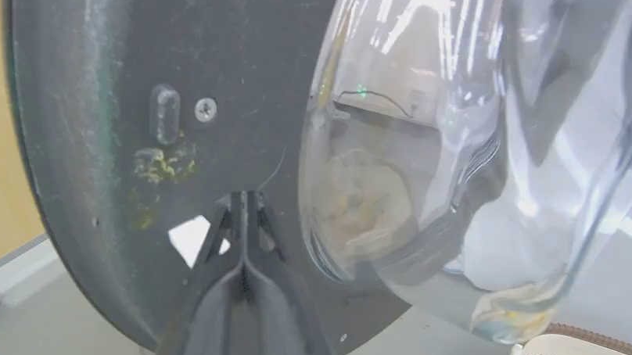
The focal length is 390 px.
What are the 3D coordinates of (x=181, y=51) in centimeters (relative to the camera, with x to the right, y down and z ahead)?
(-3.5, -3.3, 9.6)

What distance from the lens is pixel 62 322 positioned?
61.3 centimetres

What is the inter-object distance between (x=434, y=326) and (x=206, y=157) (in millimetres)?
643

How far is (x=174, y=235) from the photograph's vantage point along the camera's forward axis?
123 millimetres

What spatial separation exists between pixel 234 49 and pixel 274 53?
1.6 centimetres

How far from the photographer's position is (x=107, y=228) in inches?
4.07

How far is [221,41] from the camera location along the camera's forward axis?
10.4cm

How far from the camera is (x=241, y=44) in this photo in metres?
0.109

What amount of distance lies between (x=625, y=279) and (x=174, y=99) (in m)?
0.614

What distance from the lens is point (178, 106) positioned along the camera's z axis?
102 mm

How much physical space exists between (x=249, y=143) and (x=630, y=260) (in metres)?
0.562

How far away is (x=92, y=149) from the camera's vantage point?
3.58 inches

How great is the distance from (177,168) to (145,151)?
1.3cm

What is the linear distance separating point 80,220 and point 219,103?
0.053 metres

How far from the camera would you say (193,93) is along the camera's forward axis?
10.4 cm

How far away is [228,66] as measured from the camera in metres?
0.109

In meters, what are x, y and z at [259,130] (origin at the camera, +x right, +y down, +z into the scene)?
(-0.020, -0.016, 0.130)

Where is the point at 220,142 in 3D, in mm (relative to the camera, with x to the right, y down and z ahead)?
(-31, -11, 120)
